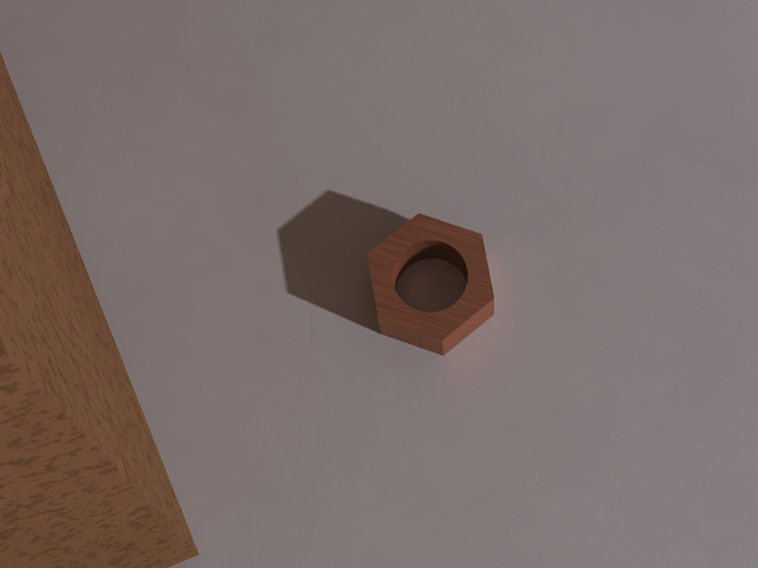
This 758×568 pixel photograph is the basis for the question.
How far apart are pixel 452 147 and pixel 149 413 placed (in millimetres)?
115

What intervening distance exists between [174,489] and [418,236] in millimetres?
97

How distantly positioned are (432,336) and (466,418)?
27 mm

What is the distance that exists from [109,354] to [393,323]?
0.08m

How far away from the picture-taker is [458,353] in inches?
21.31

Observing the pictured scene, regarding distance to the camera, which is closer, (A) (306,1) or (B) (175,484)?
(B) (175,484)

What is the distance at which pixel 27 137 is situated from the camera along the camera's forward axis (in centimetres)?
54.1

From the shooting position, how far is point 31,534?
43.4 centimetres

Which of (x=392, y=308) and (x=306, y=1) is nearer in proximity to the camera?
(x=392, y=308)

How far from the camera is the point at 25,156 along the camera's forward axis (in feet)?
1.67

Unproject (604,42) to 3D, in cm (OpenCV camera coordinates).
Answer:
(6.6, -7.0, 56.5)

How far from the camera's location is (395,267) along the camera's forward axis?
53.6 centimetres

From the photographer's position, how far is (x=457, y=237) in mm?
533

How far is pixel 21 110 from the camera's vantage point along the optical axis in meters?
0.56

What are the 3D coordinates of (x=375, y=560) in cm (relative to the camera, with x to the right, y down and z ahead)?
(-0.1, 7.5, 52.6)

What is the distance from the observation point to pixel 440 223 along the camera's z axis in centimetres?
53.4

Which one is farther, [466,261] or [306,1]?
[306,1]

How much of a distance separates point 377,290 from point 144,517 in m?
0.10

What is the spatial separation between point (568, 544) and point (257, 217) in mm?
128

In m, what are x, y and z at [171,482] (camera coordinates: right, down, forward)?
(-0.057, 0.055, 0.535)

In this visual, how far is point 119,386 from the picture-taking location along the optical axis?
1.644 feet
